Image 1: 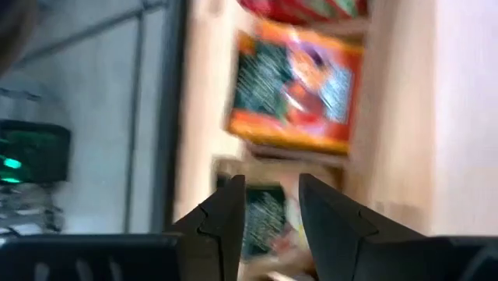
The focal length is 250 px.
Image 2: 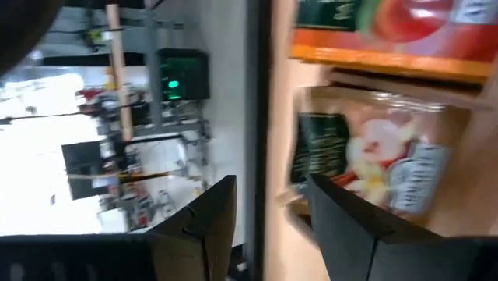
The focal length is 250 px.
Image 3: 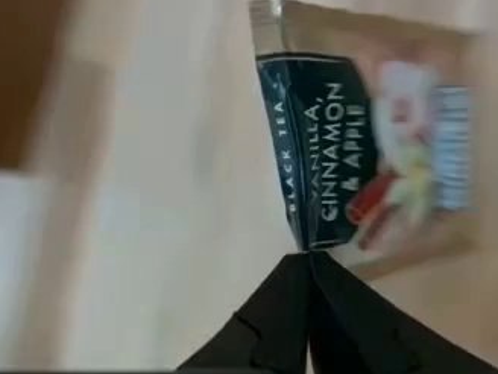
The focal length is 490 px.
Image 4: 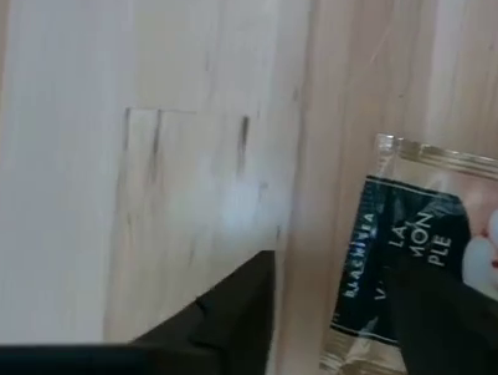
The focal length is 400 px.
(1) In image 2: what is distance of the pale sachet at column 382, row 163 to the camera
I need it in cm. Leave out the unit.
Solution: 10
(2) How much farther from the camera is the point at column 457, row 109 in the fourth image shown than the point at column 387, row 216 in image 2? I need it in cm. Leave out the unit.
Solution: 2
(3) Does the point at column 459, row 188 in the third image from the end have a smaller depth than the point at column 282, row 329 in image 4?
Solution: yep
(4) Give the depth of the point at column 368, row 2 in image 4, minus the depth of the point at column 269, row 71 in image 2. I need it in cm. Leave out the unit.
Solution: -15
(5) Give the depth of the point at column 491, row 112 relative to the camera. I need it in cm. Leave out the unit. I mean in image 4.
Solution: 9
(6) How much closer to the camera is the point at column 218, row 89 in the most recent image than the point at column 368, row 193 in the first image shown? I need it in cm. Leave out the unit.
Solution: 6
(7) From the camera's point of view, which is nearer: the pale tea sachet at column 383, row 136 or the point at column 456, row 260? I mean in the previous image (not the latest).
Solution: pale tea sachet at column 383, row 136
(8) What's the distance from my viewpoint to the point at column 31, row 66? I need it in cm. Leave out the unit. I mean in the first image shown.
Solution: 290
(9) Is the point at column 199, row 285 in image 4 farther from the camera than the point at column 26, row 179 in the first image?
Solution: nope
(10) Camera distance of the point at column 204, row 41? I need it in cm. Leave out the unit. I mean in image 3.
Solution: 19
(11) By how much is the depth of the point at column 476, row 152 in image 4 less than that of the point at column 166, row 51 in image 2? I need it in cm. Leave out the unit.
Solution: 232
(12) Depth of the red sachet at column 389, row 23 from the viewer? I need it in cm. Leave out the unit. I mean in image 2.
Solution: 9
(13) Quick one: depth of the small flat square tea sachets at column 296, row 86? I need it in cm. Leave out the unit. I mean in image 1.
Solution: 14
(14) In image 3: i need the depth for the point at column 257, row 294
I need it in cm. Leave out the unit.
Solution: 8
